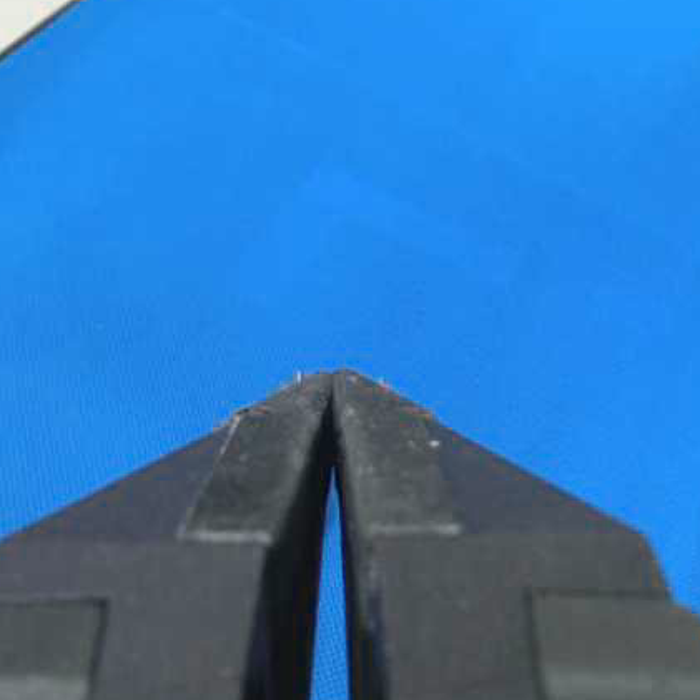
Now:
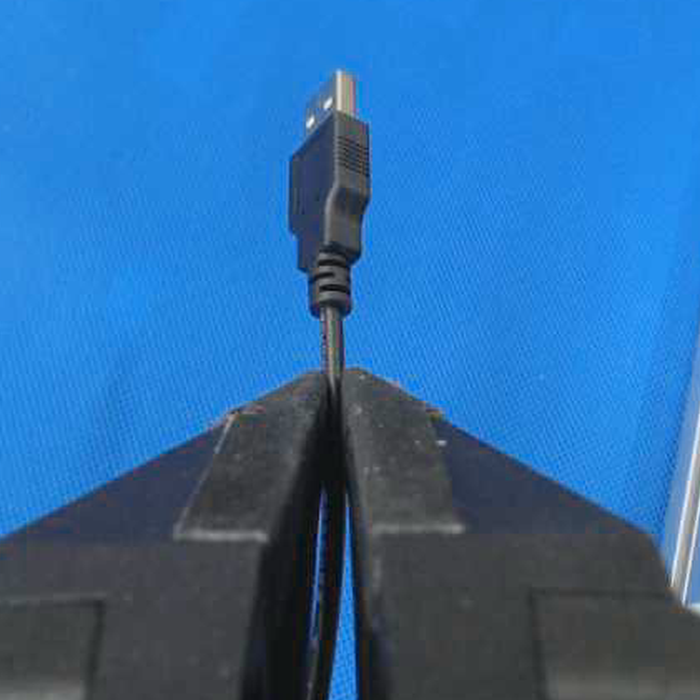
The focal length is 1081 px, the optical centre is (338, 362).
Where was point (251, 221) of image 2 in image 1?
hidden
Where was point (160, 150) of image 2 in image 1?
[224, 359]
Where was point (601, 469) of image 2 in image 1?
hidden
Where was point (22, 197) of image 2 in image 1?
[92, 385]
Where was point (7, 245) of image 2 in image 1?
[74, 426]
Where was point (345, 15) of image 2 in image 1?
[398, 265]
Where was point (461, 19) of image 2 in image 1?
[502, 279]
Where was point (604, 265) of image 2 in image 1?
[636, 502]
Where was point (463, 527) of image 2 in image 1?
on the gripper
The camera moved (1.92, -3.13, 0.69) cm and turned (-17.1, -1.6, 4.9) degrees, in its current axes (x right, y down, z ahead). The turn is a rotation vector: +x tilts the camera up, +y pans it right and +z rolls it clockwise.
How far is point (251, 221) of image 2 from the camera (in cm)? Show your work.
Same point in image 1: hidden, so can't triangulate
Depth by eye ≈ 27.3 cm
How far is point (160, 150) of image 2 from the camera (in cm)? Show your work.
Same point in image 1: (224, 359)
Lens distortion: small
Without the rotation = (224, 359) rotated by (17.1, 1.6, -4.9) degrees = (236, 36)
Parallax in y = 36 − 150 = -114 px
Pixels from centre = 36 − 362 = -326 px
Depth = (focal length × move down − pixels from centre × move ahead) ÷ parallax = (1081 × (-3.13) − (-326) × 0.69) ÷ (-114) = (-3383.53 − (-224.94)) ÷ (-114) = -3158.59 ÷ (-114) = 27.7 cm
